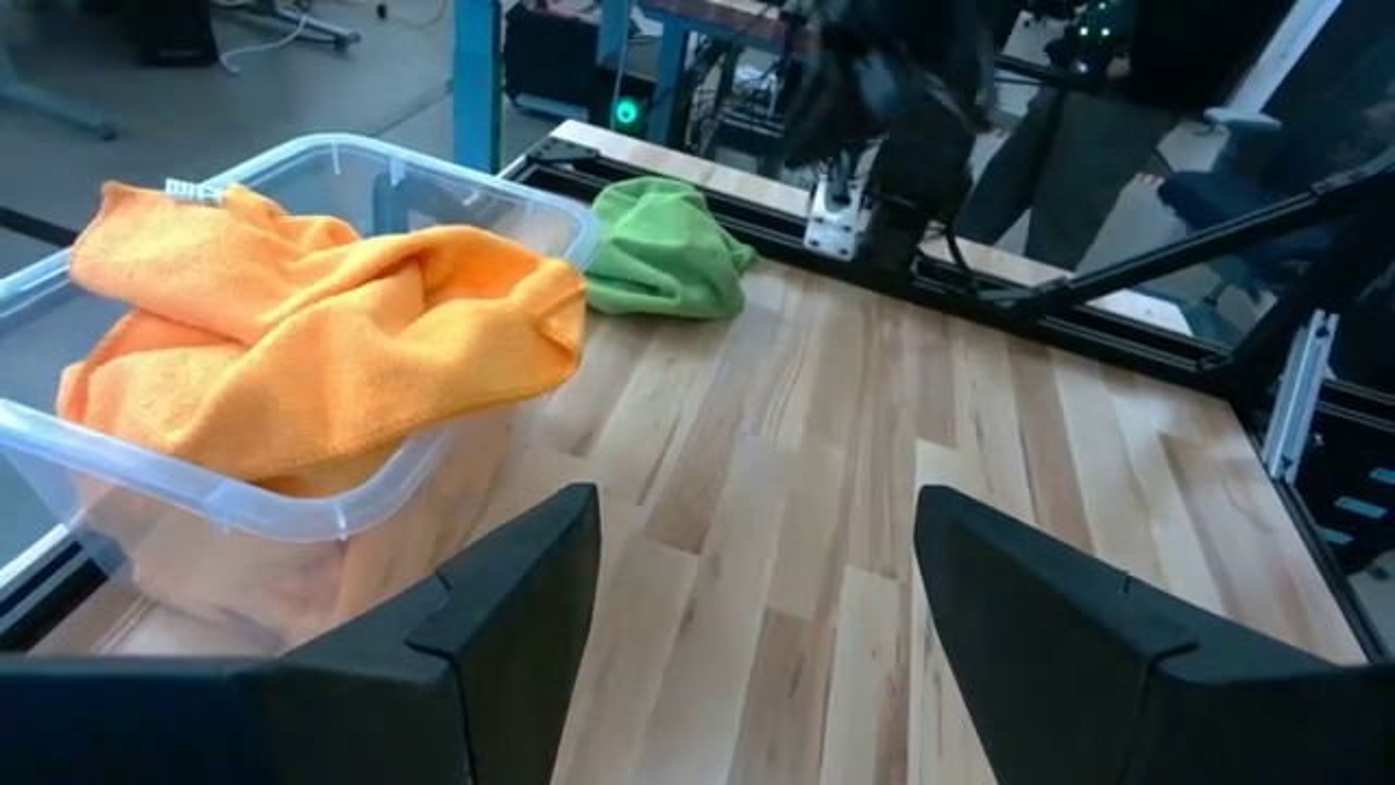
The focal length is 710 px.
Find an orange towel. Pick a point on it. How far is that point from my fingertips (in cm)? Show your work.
Where the fingertips would meet: pixel (767, 522), depth ≈ 11.0 cm
Orange towel: pixel (312, 339), depth ≈ 26.1 cm
Forward = object depth - fingertip depth = 26.1 - 11.0 = 15.1 cm
Right of the fingertips ≈ -15.5 cm
Down from the fingertips ≈ -4.1 cm
Total distance = sqrt(forward^2 + right^2 + down^2) = sqrt(15.1^2 + (-15.5)^2 + (-4.1)^2) = 22.0 cm
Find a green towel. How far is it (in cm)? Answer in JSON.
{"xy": [670, 260], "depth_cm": 58.1}
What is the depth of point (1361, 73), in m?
2.423
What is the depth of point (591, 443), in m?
0.478
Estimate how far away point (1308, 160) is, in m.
2.424
